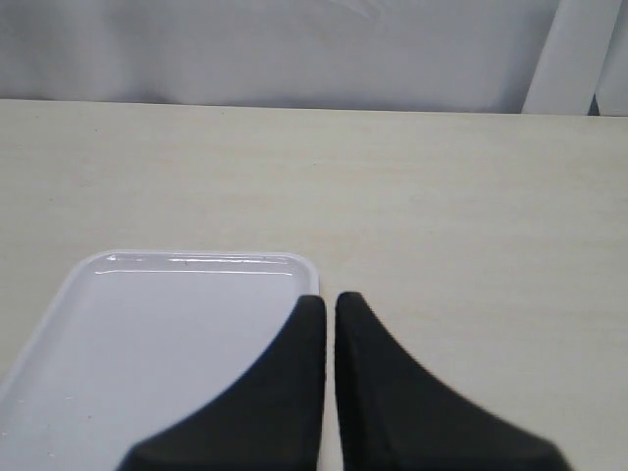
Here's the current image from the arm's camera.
[request] In terms of depth, which comes first from the camera: point (49,204) or point (378,162)? Tell me briefly.
[reply] Point (49,204) is closer to the camera.
[request] In terms of depth, which comes first from the camera: point (268,229) or the tray at (168,335)? Tell me briefly.
[reply] The tray at (168,335) is closer to the camera.
[request] In terms of depth, which comes first from the camera: point (144,219) or point (73,125)? Tell me briefly.
[reply] Point (144,219) is closer to the camera.
[request] Tell me the distance from the viewpoint to point (497,70). Tell me briefly.
[reply] Estimated at 650 millimeters.
[request] Report the depth value at point (124,46). Tell me briefly.
[reply] About 677 millimeters.
[request] Measure the straight-line distance from the tray at (168,335) to point (378,162). Tell me briefly.
[reply] Looks like 323 millimeters.
